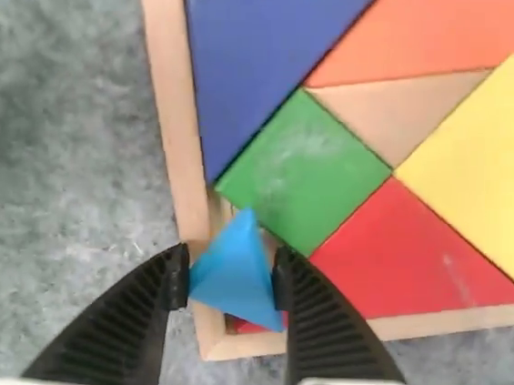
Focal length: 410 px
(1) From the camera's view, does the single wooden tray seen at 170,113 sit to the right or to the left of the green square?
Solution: Left.
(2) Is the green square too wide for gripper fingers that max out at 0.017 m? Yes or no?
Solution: Yes.
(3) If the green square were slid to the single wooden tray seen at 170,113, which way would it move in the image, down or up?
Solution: Up.
